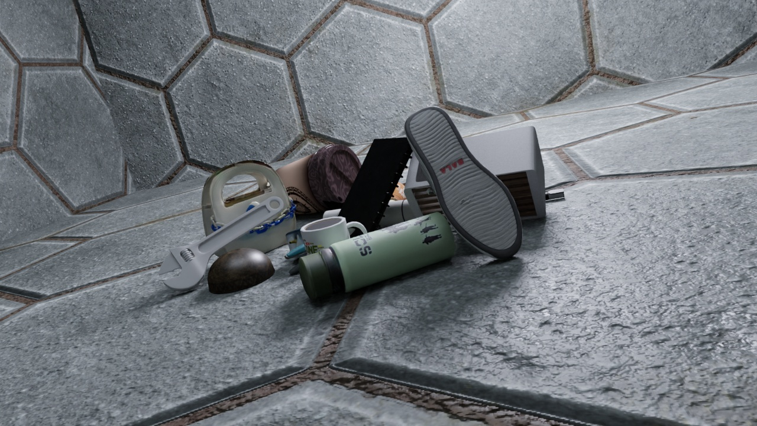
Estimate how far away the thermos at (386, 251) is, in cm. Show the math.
Opposite edges: (301, 280), (452, 231)
Physical size across the view ≈ 23.9 cm
Size in the image = √((452 − 301)² + (280 − 231)²) = 159 px
Focal length ≈ 540 px
Depth = focal length × physical size ÷ size in the image = 540 × 23.9 ÷ 159 = 81.2 cm
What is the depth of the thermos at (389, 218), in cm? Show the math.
Opposite edges: (322, 217), (408, 203)
Physical size across the view ≈ 18.1 cm
Size in the image = √((408 − 322)² + (217 − 203)²) = 87 px
Depth = focal length × physical size ÷ size in the image = 540 × 18.1 ÷ 87 = 112.3 cm
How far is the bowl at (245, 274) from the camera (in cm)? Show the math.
Opposite edges: (207, 280), (271, 261)
Physical size across the view ≈ 12.1 cm
Size in the image = √((271 − 207)² + (280 − 261)²) = 67 px
Depth = focal length × physical size ÷ size in the image = 540 × 12.1 ÷ 67 = 97.5 cm
